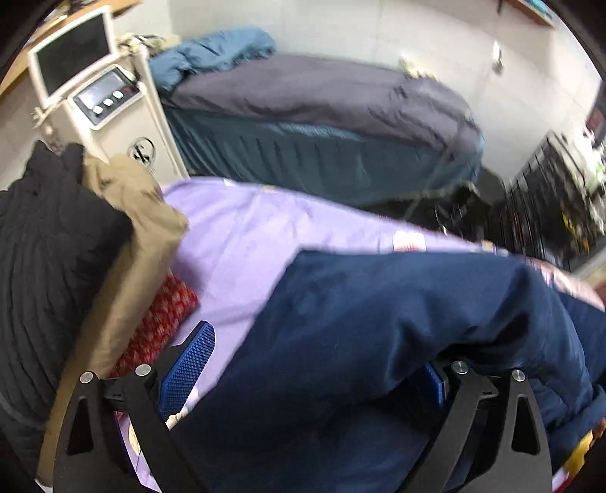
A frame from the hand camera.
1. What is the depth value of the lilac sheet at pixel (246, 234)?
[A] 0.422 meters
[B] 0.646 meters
A
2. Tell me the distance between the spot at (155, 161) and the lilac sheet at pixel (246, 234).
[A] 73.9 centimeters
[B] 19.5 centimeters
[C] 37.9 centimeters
A
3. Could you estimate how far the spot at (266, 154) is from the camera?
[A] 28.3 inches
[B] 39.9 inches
B
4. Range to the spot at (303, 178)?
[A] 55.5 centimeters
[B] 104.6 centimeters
B
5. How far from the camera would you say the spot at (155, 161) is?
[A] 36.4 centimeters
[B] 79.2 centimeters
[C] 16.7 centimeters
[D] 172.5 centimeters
B
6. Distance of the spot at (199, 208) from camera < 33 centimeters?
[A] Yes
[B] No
B
